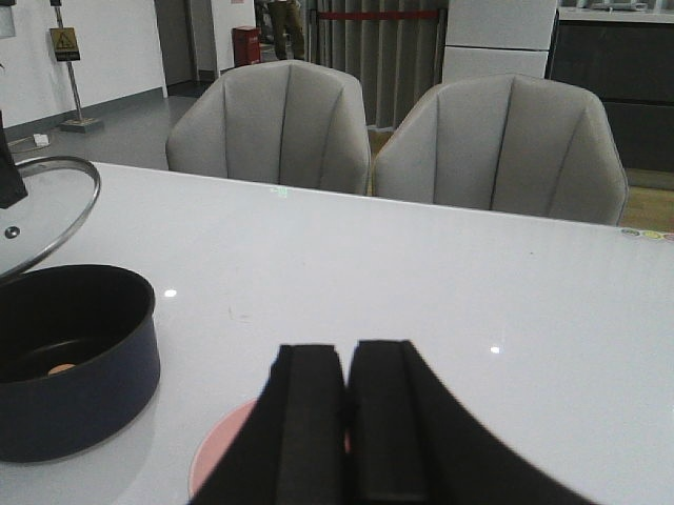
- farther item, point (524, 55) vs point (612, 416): point (524, 55)
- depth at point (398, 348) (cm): 11.1
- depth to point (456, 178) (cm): 108.5
